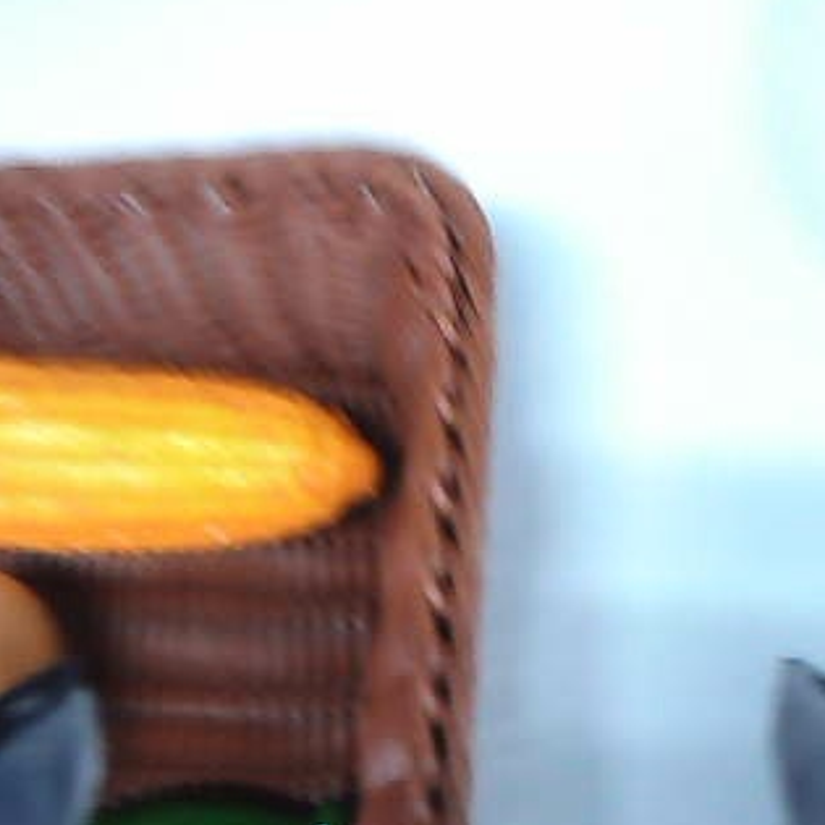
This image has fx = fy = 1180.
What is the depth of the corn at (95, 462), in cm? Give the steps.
Real size ~ 4.5 cm
Edges: (88, 554), (104, 366)
Size in the image = sqrt((104 - 88)**2 + (554 - 366)**2) = 189 px
Depth = focal length * real size / size in the image = 1180 * 4.5 / 189 = 28.1 cm
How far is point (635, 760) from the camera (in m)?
0.279
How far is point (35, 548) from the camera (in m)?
0.310
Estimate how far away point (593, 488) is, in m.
0.305
